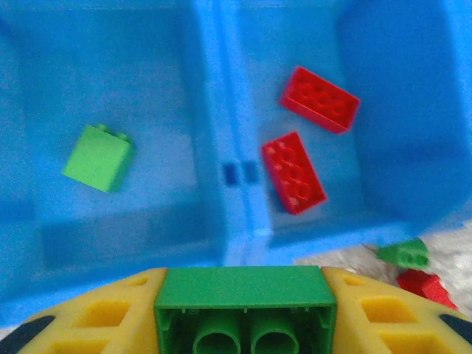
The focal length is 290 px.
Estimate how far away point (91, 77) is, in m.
0.233
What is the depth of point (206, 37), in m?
0.146
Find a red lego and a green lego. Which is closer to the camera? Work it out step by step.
Red lego: at (310, 96), depth ≈ 25.2 cm
Green lego: at (246, 322), depth ≈ 8.6 cm
Depths: 8.6 < 25.2
Answer: green lego
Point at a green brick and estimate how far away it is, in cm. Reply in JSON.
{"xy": [410, 254], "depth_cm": 25.3}
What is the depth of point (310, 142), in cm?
26.9
